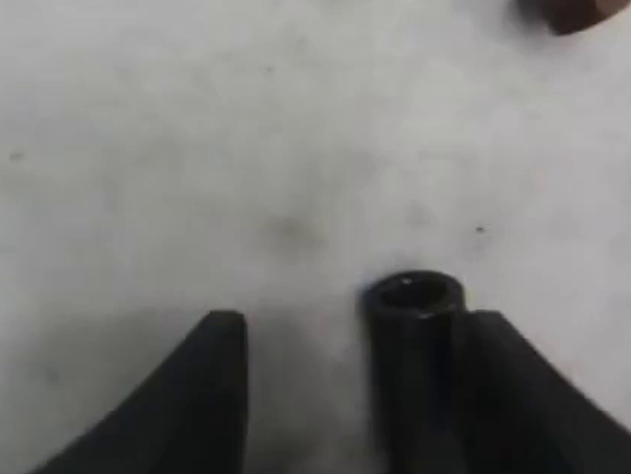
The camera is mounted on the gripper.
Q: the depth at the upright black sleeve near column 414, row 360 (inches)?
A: 4.7 inches
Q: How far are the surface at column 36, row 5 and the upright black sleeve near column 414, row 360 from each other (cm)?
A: 7.9 centimetres
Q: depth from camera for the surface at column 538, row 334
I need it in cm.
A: 14.8 centimetres
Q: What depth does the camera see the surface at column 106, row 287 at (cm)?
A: 12.2 centimetres
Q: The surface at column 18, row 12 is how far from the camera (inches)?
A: 4.2 inches
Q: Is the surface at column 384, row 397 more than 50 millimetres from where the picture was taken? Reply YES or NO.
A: YES
